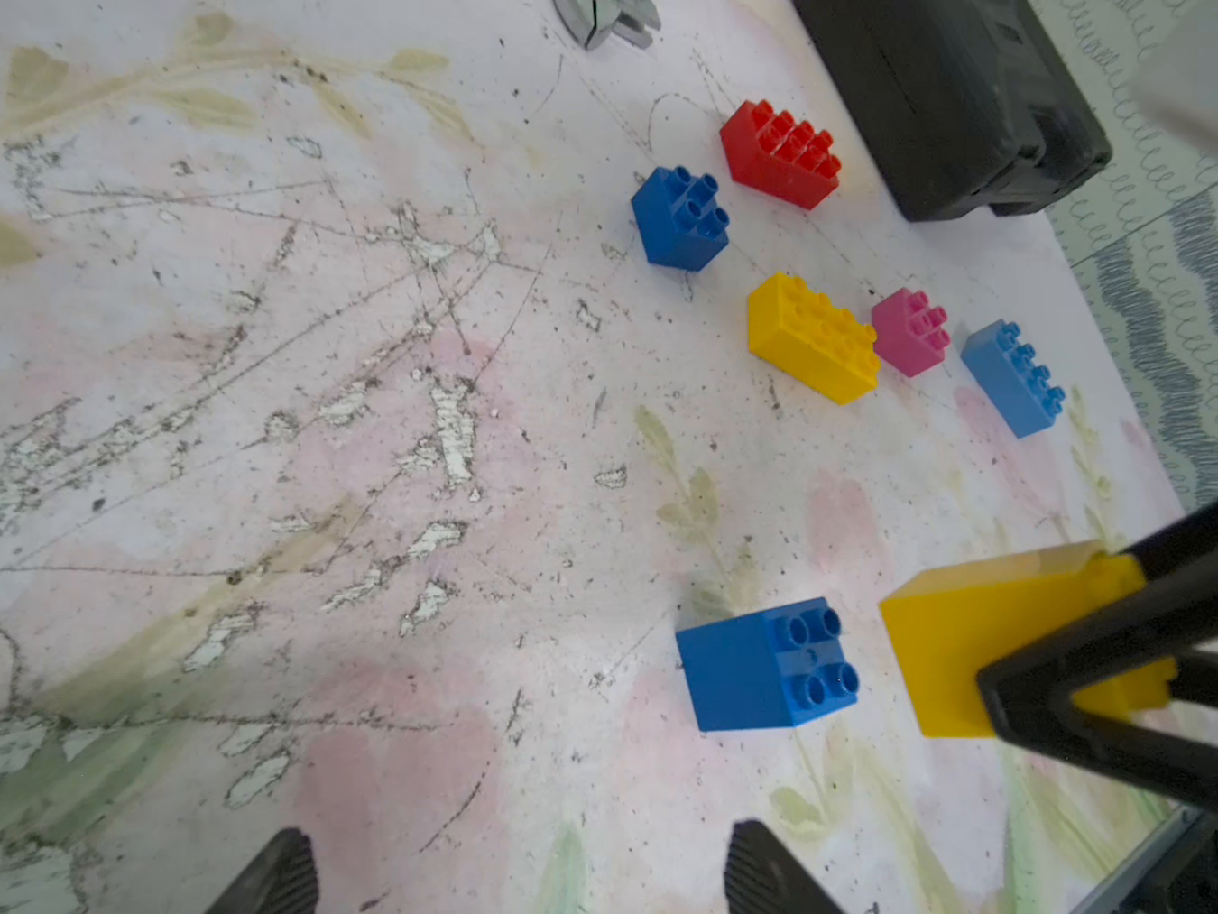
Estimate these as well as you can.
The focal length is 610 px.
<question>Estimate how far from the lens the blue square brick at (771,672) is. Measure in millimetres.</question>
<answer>Close to 177 mm.</answer>
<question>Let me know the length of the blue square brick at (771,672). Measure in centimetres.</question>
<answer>I'd put the blue square brick at (771,672) at 5 cm.</answer>
